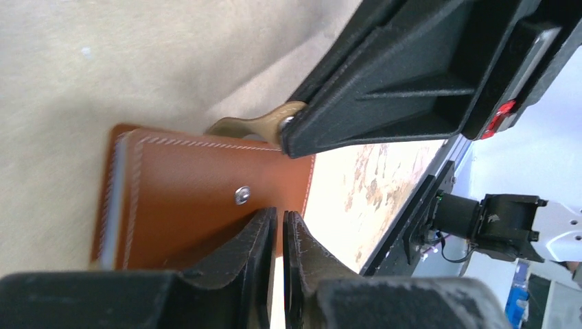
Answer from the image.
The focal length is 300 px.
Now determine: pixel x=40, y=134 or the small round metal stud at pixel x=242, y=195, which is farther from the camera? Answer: The small round metal stud at pixel x=242, y=195
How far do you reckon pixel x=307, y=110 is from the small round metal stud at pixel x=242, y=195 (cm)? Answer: Approximately 4.9 cm
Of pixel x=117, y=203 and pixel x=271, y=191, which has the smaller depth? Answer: Pixel x=117, y=203
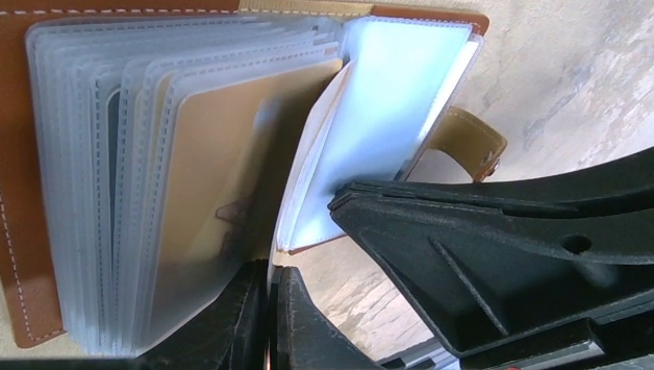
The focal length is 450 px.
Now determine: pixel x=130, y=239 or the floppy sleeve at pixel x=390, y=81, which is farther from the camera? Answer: The floppy sleeve at pixel x=390, y=81
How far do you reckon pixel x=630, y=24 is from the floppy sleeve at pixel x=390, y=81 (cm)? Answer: Approximately 18.8 cm
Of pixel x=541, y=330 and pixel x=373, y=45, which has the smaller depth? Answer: Pixel x=373, y=45
